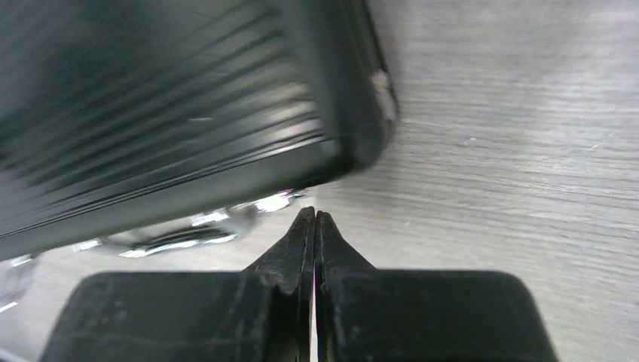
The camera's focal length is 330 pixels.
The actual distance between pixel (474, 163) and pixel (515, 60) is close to 4 cm.
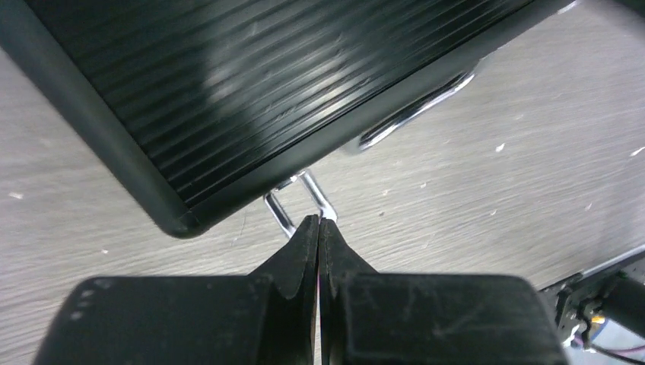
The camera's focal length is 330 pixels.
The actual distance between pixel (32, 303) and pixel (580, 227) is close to 49 cm.
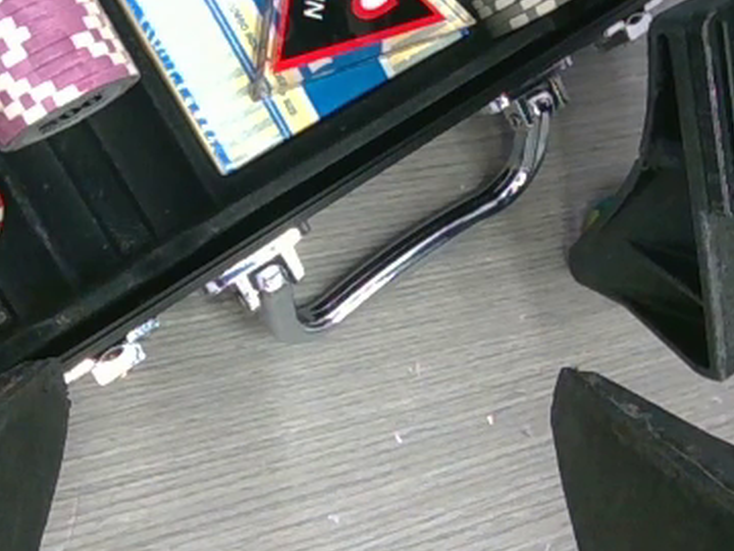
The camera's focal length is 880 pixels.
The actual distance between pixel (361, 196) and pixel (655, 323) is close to 10 cm.
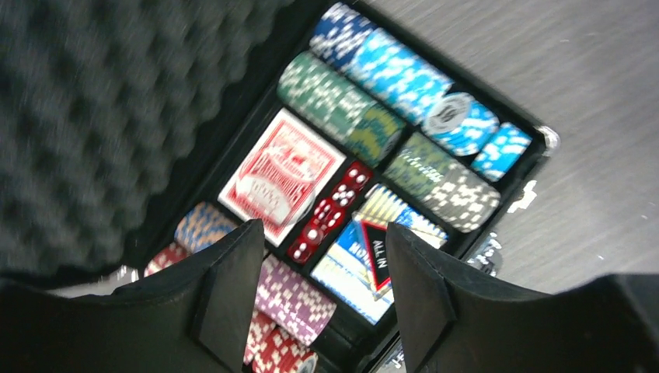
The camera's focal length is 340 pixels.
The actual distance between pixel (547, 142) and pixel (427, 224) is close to 10 cm.
